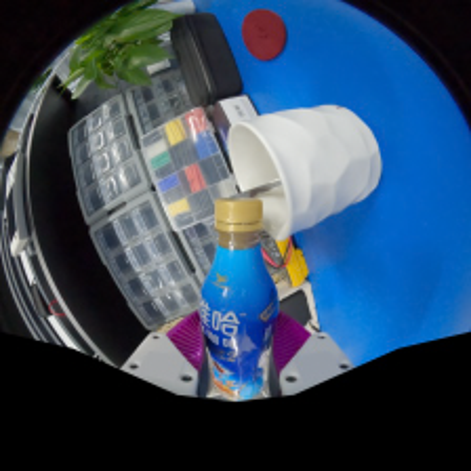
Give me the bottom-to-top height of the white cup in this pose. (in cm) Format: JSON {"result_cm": 9.8}
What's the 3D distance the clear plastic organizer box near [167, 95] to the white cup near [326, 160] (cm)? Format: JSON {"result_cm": 40.7}
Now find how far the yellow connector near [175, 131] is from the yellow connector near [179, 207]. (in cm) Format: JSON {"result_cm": 13.7}
